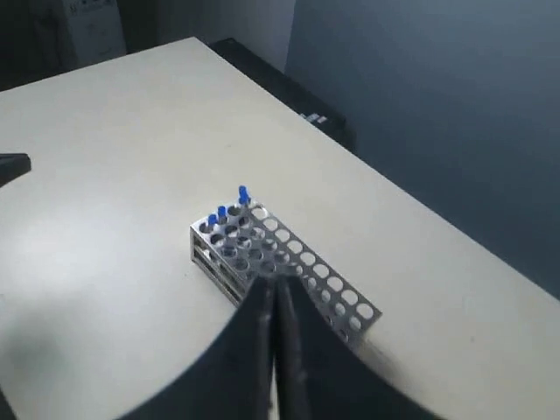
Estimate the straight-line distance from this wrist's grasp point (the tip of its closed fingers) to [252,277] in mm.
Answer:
470

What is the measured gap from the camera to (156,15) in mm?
2210

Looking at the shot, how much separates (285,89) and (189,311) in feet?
3.178

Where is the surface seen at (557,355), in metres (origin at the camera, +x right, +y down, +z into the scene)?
(0.420, 0.247, 0.654)

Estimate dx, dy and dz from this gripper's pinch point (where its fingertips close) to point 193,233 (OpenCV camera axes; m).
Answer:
(-0.120, 0.027, 0.494)

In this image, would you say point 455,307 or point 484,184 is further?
point 484,184

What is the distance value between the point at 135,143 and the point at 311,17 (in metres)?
0.715

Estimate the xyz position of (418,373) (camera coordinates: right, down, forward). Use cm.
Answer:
(19.6, 25.3, 60.8)

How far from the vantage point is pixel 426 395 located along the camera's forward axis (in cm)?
58.8

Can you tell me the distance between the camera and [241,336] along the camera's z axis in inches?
3.30

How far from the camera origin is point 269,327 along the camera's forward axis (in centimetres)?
8.9

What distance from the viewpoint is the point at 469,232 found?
1102 mm

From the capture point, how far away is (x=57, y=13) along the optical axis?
166.3 centimetres

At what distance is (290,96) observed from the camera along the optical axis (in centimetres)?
140.7

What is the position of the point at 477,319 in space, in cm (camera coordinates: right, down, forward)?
(31.0, 20.0, 68.0)

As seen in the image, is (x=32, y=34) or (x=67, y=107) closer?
(x=67, y=107)

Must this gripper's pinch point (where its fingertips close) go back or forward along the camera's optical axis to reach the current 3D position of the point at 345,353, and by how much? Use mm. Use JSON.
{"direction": "back", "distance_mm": 41}

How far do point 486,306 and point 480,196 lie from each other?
0.402 meters

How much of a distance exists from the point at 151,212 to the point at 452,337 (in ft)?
1.702

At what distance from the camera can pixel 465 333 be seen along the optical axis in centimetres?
66.0

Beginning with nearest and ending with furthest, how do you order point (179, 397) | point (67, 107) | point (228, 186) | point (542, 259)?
point (179, 397) → point (228, 186) → point (67, 107) → point (542, 259)

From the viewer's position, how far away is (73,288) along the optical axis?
2.052 feet

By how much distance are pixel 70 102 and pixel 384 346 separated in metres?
0.770

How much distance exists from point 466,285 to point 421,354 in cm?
16.4

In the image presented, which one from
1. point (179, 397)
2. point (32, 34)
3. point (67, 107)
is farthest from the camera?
point (32, 34)

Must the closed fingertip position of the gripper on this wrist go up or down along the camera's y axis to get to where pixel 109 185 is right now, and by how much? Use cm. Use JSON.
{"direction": "up", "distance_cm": 4.4}

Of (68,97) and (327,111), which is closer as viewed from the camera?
(68,97)
